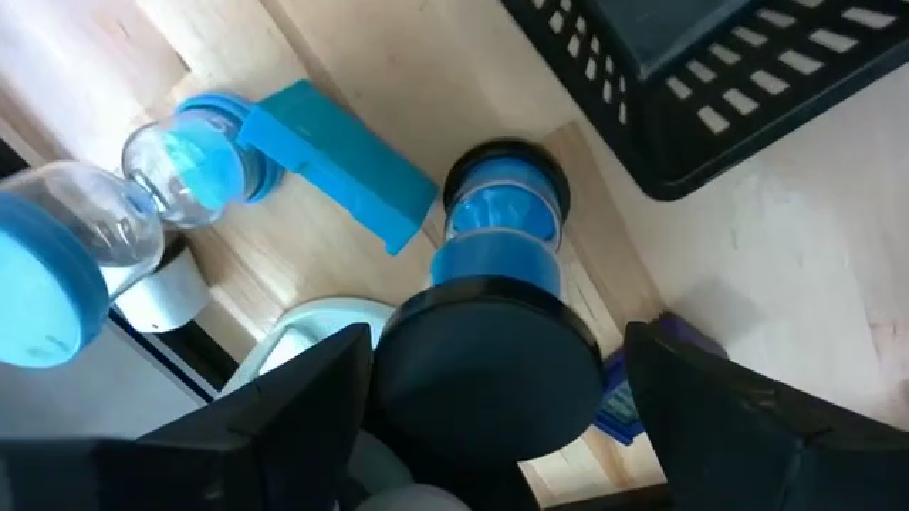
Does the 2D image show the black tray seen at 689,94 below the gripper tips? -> No.
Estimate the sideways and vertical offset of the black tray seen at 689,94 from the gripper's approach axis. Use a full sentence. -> The alignment correction needed for the black tray seen at 689,94 in the gripper frame is 2.0 in right and 2.2 in up.
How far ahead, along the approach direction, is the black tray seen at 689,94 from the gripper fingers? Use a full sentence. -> Projected onto the approach axis, the distance from the fingertips to the black tray comes to 1.3 in.
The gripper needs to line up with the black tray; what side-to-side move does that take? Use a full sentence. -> I need to move sideways to line up with the black tray, and the move is 2.0 in right.
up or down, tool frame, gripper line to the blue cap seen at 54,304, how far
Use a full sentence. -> To line the gripper up with the blue cap seen at 54,304 in its own frame, it must move 0.6 in up.
